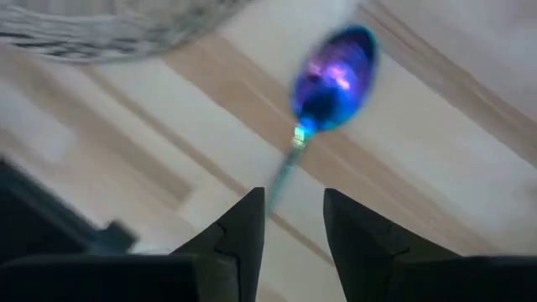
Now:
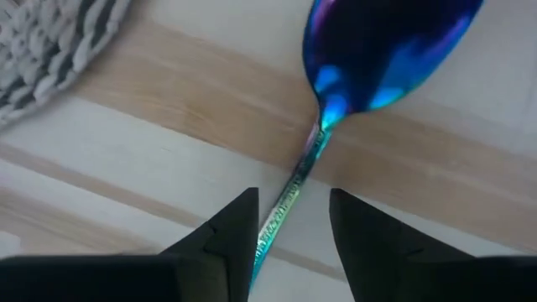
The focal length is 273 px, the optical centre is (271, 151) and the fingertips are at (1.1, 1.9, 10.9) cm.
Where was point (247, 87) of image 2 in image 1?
[260, 87]
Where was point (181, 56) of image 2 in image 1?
[229, 58]
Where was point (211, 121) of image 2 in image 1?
[236, 102]
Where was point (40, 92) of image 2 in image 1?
[145, 49]
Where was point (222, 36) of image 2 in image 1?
[254, 54]
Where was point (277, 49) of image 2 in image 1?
[279, 68]
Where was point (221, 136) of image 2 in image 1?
[241, 115]
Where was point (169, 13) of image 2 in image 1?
[231, 32]
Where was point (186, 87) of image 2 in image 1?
[227, 76]
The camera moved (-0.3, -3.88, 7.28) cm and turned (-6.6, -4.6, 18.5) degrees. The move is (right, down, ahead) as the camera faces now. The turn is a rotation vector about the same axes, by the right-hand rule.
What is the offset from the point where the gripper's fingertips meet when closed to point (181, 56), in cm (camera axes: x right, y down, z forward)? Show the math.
In image 1: (229, 58)
Lens distortion: small
With the camera's turn undone = (229, 58) rotated by (6.6, 4.6, -18.5) degrees = (216, 39)
Disparity in x = 216 - 181 = 35 px
Pixels from centre = 216 - 271 = -55 px
Depth = (focal length * move right - pixels from centre * move ahead) / disparity = (273 * (-0.3) - (-55) * 7.28) / 35 = (-81.9 - (-400.4)) / 35 = 318.5 / 35 = 9.1 cm
Right of the camera = (x - centre x) * depth / focal length = (181 - 271) * 9.1 / 273 = -3.0 cm
Down from the camera = (y - centre y) * depth / focal length = (56 - 151) * 9.1 / 273 = -3.2 cm
From the fingertips = (right, down, depth) - fingertips = (-3.0, -3.2, 9.1) - (1.1, 1.9, 10.9) = (-4.1, -5.1, -1.8) cm
Would closing now pinch that exact spot? no
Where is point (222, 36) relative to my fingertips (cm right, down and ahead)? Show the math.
In image 1: (254, 54)
Lens distortion: small
With the camera's turn undone = (254, 54) rotated by (6.6, 4.6, -18.5) degrees = (239, 26)
Disparity in x = 239 - 222 = 17 px
Pixels from centre = 239 - 271 = -32 px
Depth = (focal length * move right - pixels from centre * move ahead) / disparity = (273 * (-0.3) - (-32) * 7.28) / 17 = (-81.9 - (-232.96)) / 17 = 151.06 / 17 = 8.9 cm
Right of the camera = (x - centre x) * depth / focal length = (222 - 271) * 8.9 / 273 = -1.6 cm
Down from the camera = (y - centre y) * depth / focal length = (36 - 151) * 8.9 / 273 = -3.7 cm
From the fingertips = (right, down, depth) - fingertips = (-1.6, -3.7, 8.9) - (1.1, 1.9, 10.9) = (-2.7, -5.6, -2.0) cm
Would closing now pinch that exact spot? no
